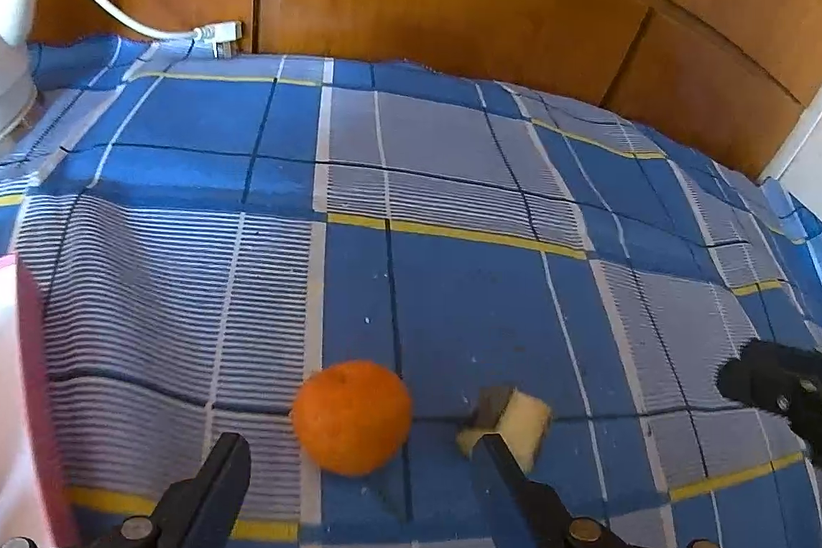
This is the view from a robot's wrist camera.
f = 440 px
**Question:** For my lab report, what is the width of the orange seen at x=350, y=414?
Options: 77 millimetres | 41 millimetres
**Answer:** 41 millimetres

